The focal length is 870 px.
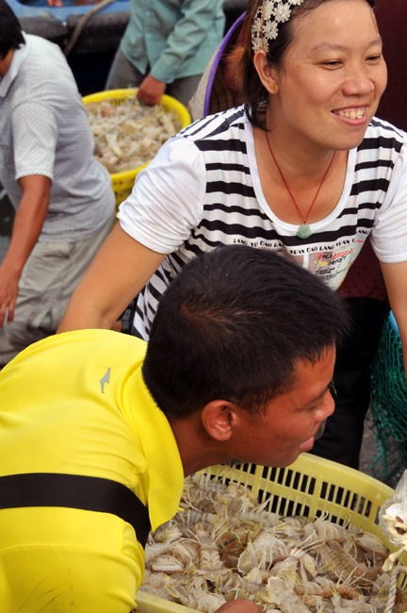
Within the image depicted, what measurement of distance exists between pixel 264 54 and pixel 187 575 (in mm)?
1287

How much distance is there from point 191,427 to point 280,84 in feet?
2.78

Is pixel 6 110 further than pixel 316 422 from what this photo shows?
Yes

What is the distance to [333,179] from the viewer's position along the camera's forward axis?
6.79 feet

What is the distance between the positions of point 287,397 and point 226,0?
4.81m

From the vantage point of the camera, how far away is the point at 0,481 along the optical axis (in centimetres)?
142

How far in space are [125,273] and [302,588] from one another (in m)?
0.92

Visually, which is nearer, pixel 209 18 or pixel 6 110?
pixel 6 110

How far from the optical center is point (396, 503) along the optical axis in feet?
6.53

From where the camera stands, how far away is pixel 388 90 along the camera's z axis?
7.98ft

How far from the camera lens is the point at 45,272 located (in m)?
4.09

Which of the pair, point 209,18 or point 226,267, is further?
point 209,18

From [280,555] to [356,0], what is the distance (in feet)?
4.51

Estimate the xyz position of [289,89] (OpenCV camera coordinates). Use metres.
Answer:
(0.19, -0.48, 1.94)

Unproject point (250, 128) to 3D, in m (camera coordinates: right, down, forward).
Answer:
(0.11, -0.42, 2.05)

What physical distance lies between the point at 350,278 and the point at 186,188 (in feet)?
2.65

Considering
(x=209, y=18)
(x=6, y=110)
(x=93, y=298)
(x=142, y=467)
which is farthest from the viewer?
(x=209, y=18)

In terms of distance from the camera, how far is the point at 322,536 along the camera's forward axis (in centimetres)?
228

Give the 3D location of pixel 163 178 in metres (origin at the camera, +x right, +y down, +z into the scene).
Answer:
(-0.09, -0.30, 2.01)

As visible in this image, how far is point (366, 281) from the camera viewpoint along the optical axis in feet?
8.60

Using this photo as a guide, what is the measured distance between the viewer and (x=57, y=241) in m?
4.05

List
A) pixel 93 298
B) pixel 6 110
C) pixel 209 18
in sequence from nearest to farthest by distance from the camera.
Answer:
1. pixel 93 298
2. pixel 6 110
3. pixel 209 18

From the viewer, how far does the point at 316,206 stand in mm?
2076
